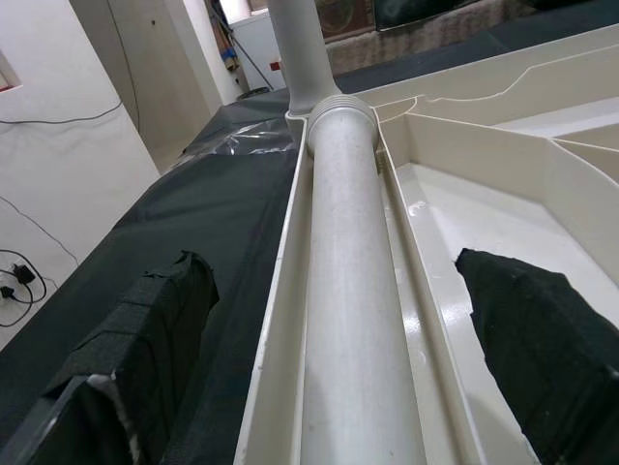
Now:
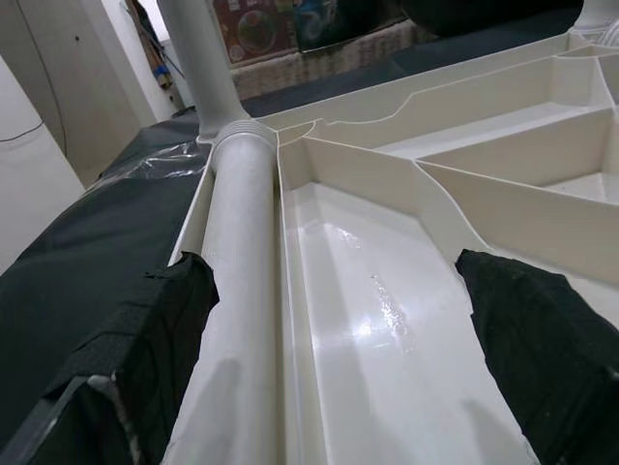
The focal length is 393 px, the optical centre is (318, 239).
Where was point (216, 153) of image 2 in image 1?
[313, 128]
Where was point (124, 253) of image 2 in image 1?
[216, 226]
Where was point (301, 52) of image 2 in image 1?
[378, 31]
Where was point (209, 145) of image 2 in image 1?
[300, 121]
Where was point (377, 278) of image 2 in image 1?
hidden
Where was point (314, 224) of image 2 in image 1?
[421, 206]
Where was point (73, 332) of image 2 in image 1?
hidden
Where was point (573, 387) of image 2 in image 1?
on the gripper
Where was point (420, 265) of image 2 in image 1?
[558, 258]
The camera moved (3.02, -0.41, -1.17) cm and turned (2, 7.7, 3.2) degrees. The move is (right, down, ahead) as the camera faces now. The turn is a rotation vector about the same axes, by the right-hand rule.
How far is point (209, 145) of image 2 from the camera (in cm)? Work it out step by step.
Match in image 1: (300, 121)
Lens distortion: small
Without the rotation = (300, 121) rotated by (-2, -7.7, -3.2) degrees = (241, 137)
Shift in x = 241 - 209 = 32 px
Pixels from centre = 241 - 318 = -77 px
Depth = (focal length * move right - pixels from centre * move ahead) / shift = (393 * 3.02 - (-77) * (-1.17)) / 32 = (1186.86 - 90.09) / 32 = 1096.77 / 32 = 34.3 cm
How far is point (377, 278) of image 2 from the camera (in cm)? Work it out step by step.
Match in image 1: hidden, so can't triangulate
Estimated depth: about 19.2 cm
